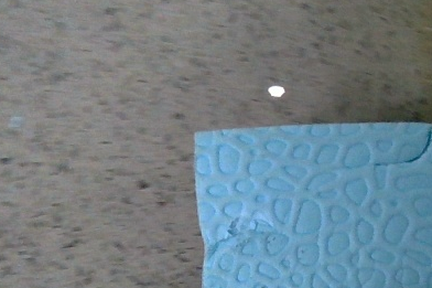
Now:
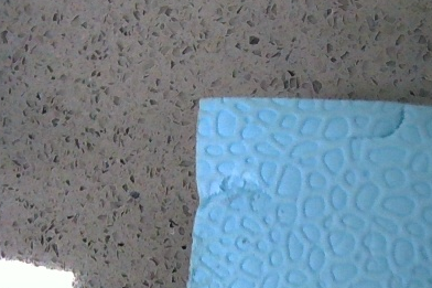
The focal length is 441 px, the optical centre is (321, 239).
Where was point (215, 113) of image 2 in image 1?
moved
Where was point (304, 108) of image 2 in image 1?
moved
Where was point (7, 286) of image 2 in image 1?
out of view
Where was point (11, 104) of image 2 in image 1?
out of view
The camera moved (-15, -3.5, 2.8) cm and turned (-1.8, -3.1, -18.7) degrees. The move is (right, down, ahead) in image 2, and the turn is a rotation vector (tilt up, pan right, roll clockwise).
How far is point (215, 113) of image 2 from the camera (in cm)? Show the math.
Same point in image 1: it moved, so can't triangulate
Depth ~ 7.0 cm
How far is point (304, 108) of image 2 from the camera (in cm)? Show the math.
Same point in image 1: it moved, so can't triangulate
Depth ~ 6.7 cm
